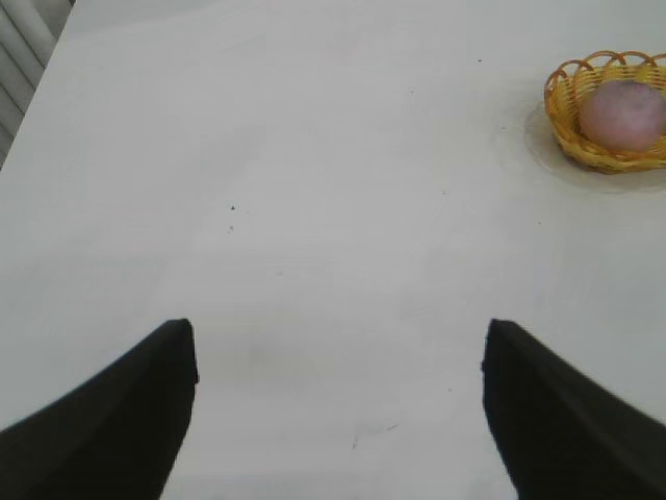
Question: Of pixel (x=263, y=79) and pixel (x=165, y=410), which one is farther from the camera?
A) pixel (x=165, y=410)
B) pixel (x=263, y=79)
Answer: B)

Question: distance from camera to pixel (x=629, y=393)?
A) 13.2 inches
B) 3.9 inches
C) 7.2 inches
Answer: A)

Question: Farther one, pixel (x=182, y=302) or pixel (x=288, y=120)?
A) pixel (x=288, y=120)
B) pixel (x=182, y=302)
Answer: A)

